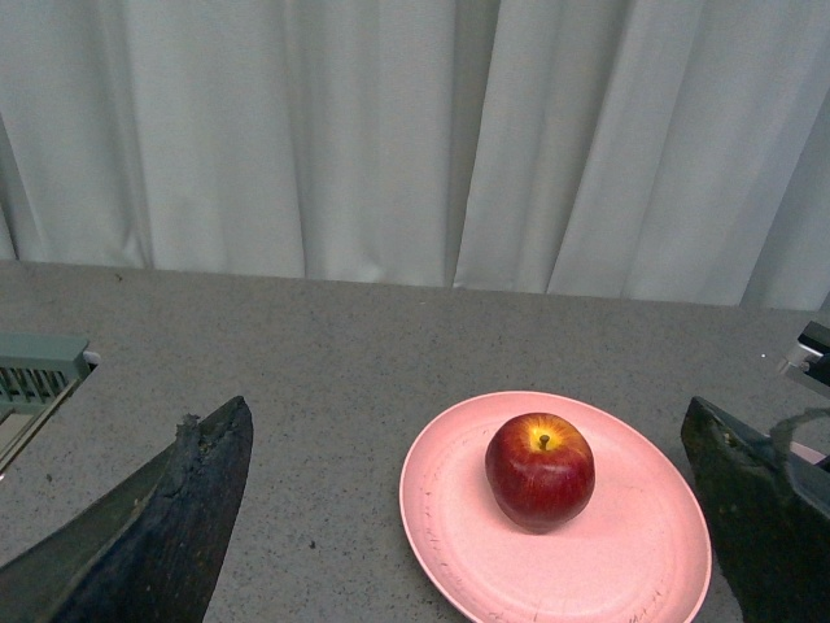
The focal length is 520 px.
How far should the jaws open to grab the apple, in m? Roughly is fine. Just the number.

0.08

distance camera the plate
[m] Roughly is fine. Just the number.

0.37

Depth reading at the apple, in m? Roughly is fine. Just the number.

0.36

